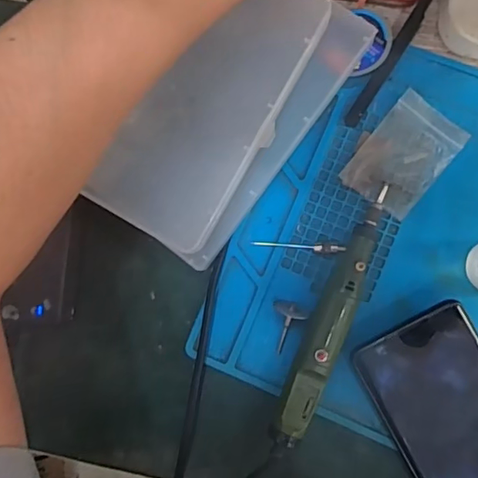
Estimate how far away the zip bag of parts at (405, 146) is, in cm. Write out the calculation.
Edges: (440, 112), (368, 201)
True size parallel to the image plane ~ 7.5 cm
Size in the image = sqrt((440 - 368)**2 + (201 - 112)**2) = 114 px
Focal length ~ 500 px
Distance = focal length * true size / size in the image = 500 * 7.5 / 114 = 32.9 cm
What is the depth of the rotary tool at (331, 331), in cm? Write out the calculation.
Edges: (384, 183), (283, 441)
True size parallel to the image plane ~ 17.7 cm
Size in the image = sqrt((384 - 283)**2 + (441 - 183)**2) = 277 px
Distance = focal length * true size / size in the image = 500 * 17.7 / 277 = 31.9 cm
